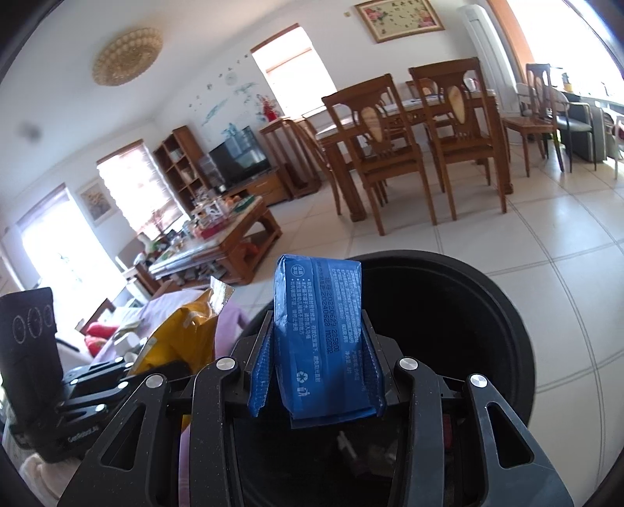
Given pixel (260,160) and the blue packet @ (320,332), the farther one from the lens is pixel (260,160).
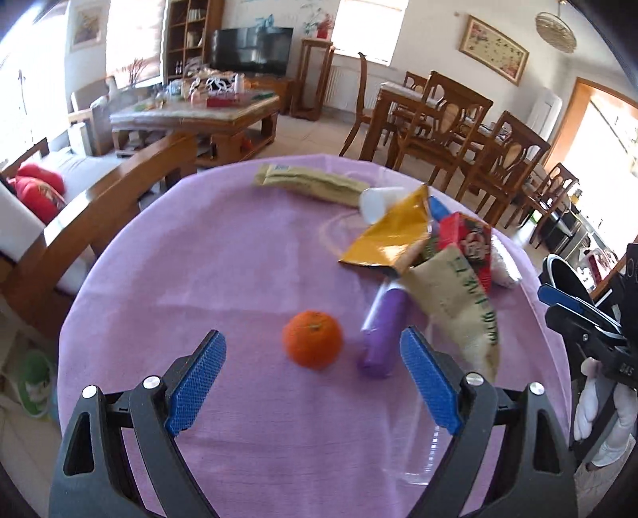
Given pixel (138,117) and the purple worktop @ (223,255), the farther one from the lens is pixel (138,117).
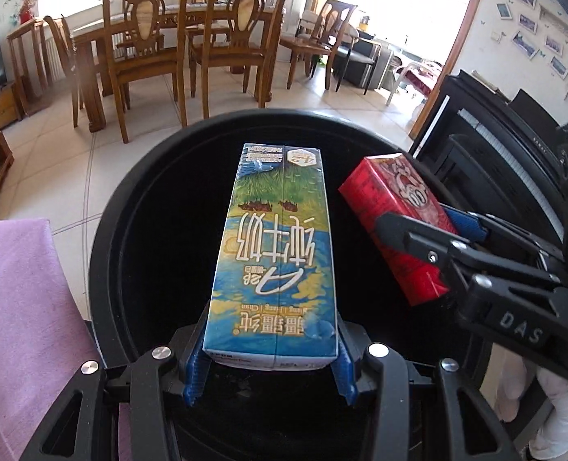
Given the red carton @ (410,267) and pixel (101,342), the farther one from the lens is the red carton @ (410,267).
